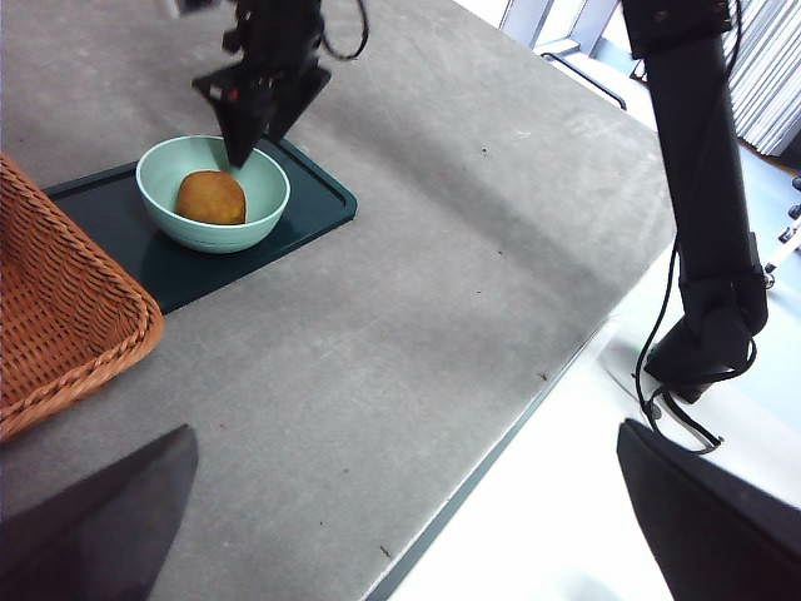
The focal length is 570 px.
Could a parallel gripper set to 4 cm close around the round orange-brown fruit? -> nope
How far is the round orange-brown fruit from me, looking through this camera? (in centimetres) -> 47.5
